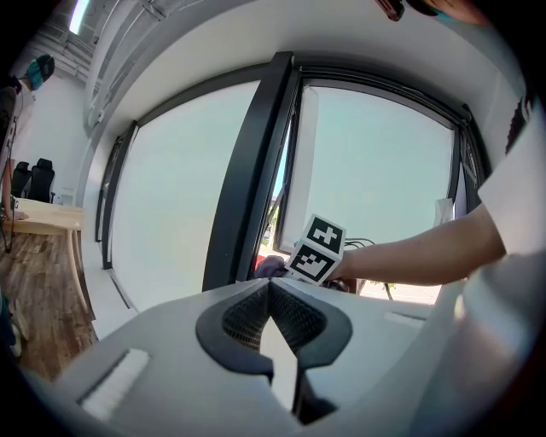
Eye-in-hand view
Q1. From where this photo was taken, how far away is the spot at [349, 224]? (in centimeters)
A1. The spot at [349, 224] has a depth from the camera of 49.7 cm.

Q2. What distance separates the spot at [368, 119] from the camera? (in centimeters)
A2. Measured from the camera, the spot at [368, 119] is 37.6 cm away.

Q3. Where along the depth axis is the spot at [374, 125], counting from the camera? (in centimeters)
A3. The spot at [374, 125] sits 37.4 cm from the camera.

Q4. The spot at [330, 148] from the spot at [318, 235], distance? (in centimeters)
A4. Straight-line distance, the spot at [330, 148] to the spot at [318, 235]: 44.2 cm.

Q5. Distance of the spot at [330, 148] from camera < 93 cm? (yes/no)
A5. Yes.

Q6. depth of the spot at [318, 235]
(in centimeters)
A6. The spot at [318, 235] is at a depth of 17.6 cm.

